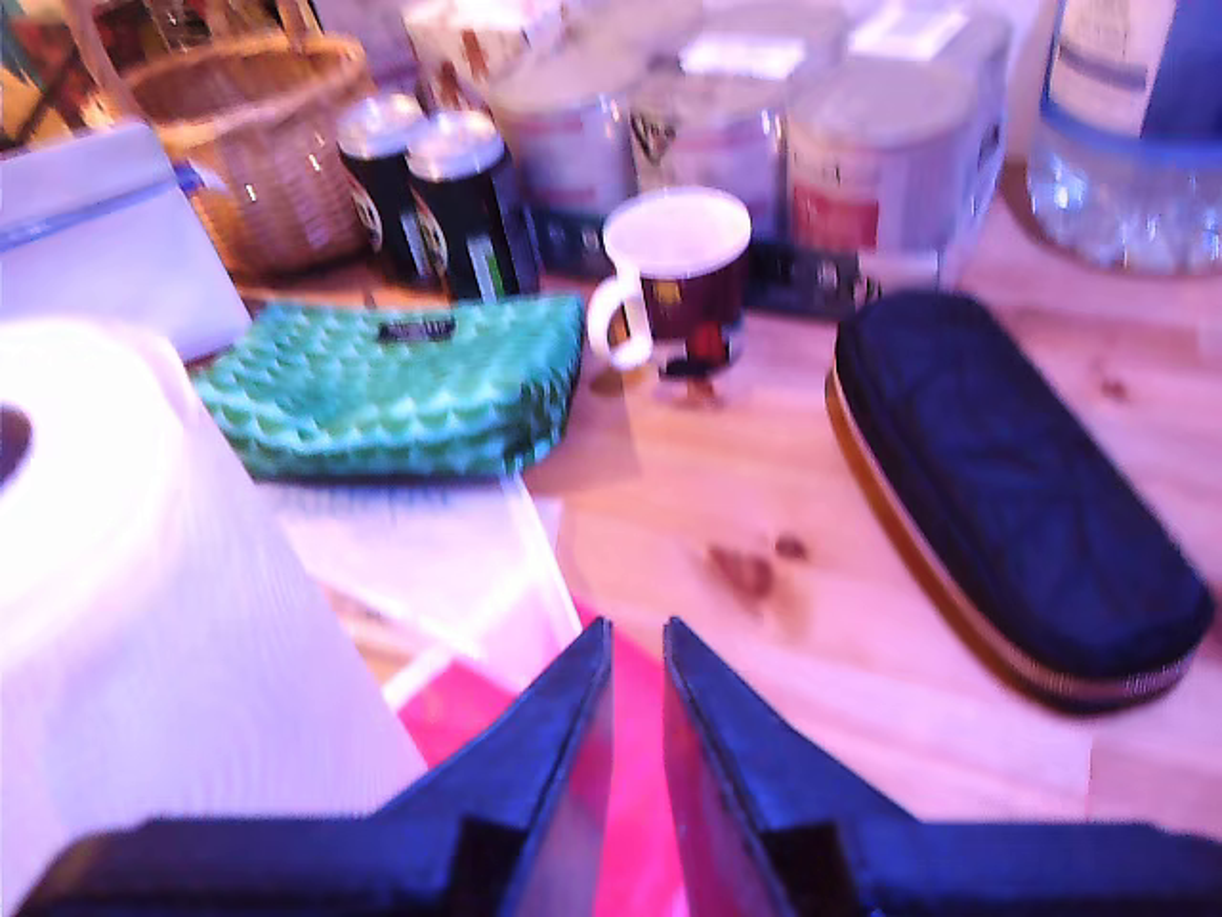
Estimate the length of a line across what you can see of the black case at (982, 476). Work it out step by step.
Physical size ≈ 22.6 cm
Edge pixels: (857, 315), (1152, 695)
Size in pixels = √((1152 − 857)² + (695 − 315)²) = 481 px
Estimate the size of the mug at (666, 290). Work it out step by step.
Physical size ≈ 9.8 cm
Edge pixels: (661, 350), (677, 187)
Size in pixels = √((677 − 661)² + (350 − 187)²) = 164 px
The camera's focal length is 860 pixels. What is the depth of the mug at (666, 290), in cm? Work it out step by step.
Distance from the camera = focal length × physical size / size in pixels = 860 × 9.8 / 164 = 51.4 cm
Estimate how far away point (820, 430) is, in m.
0.468
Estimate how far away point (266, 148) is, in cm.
57.3
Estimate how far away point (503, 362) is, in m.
0.460
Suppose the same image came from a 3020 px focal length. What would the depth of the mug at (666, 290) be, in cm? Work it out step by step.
Distance from the camera = focal length × physical size / size in pixels = 3020 × 9.8 / 164 = 180.5 cm
